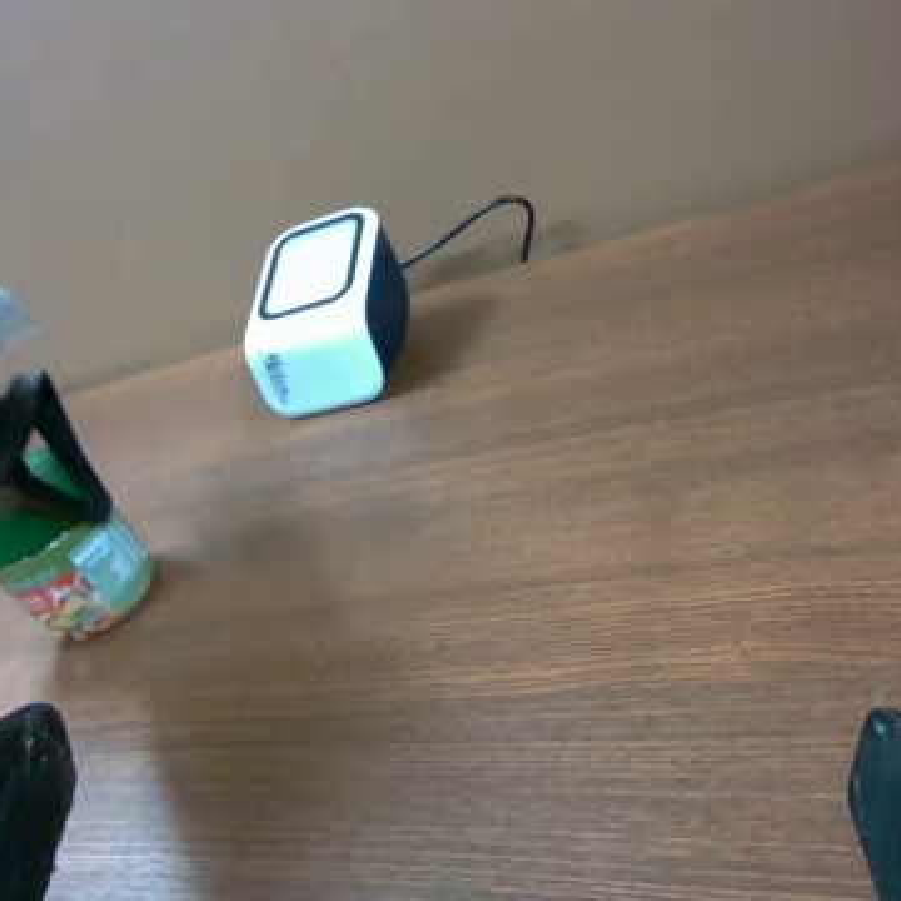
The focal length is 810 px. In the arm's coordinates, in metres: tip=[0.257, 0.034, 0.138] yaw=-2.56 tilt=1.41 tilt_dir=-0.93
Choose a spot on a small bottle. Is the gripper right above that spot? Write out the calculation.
Small bottle: pixel (66, 564)
Going straight down, the gripper lands: below the image
Error right in the image ≈ -0.248 m
Error up in the image ≈ 0.235 m
Image right, in the arm's axes = (cos(yaw), sin(yaw)) = (cos(-2.56), sin(-2.56)) = (-0.836, -0.549)
Image up, in the arm's axes = (-sin(yaw), cos(yaw)) = (0.549, -0.836)
Move = error right · image right + error up · image up = -0.248 · (-0.836, -0.549) + 0.235 · (0.549, -0.836) = (0.336, -0.060) m
New position = tip + move = (0.257, 0.034) + (0.336, -0.060) = (0.593, -0.026) m
Distance to move = √(0.336² + (-0.060)²) = 0.341 m
Lined up (within 0.02 m)? 0.341 ≥ 0.02, so no
